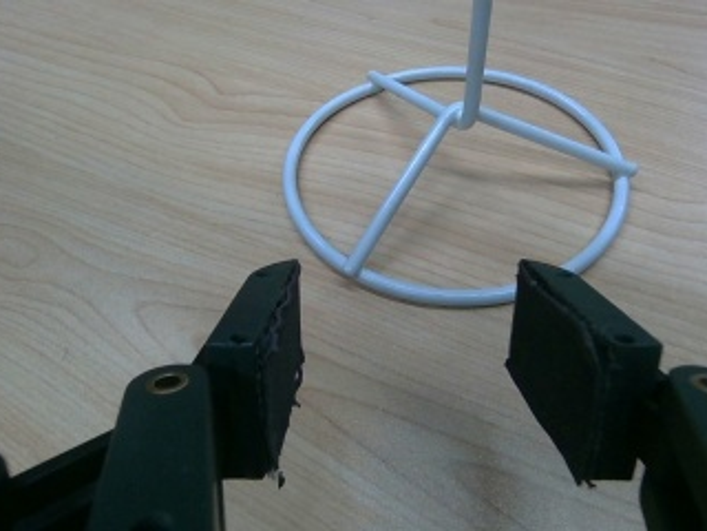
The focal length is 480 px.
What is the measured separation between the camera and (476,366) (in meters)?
0.142

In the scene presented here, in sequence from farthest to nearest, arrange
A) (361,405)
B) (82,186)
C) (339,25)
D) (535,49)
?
(339,25)
(535,49)
(82,186)
(361,405)

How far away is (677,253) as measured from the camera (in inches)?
6.27

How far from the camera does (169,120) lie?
0.231 m

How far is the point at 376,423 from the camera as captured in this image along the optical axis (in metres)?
0.135

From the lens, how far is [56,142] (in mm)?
228

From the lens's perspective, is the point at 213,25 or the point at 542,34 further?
the point at 213,25

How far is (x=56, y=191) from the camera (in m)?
0.207

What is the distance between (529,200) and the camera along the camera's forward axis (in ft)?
0.589

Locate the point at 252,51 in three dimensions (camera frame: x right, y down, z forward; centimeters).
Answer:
(-5.5, -11.6, 26.2)

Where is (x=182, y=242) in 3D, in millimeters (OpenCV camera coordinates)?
(-64, -9, 182)

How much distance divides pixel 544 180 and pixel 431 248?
0.056 m

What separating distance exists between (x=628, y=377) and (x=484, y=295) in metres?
0.083

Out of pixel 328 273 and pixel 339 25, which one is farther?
pixel 339 25

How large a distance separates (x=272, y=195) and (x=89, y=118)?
0.379ft

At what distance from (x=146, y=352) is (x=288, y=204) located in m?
0.072

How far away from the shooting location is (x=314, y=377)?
145 millimetres

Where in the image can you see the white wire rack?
[460, 184]
